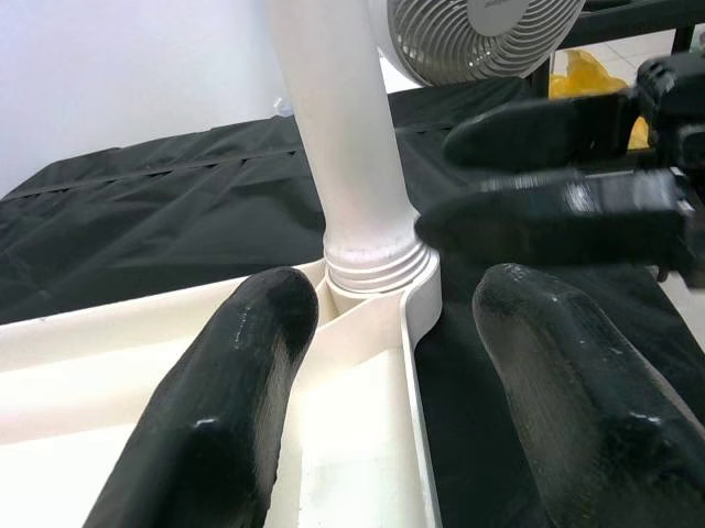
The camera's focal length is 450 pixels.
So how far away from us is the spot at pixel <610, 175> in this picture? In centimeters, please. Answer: 13 cm
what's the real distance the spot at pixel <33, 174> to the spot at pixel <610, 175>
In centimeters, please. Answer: 63 cm
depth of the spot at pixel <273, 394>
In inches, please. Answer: 3 in
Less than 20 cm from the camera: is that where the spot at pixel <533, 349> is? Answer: yes
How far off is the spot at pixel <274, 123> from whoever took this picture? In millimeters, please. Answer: 510 mm
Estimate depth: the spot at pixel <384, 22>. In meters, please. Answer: 0.52 m
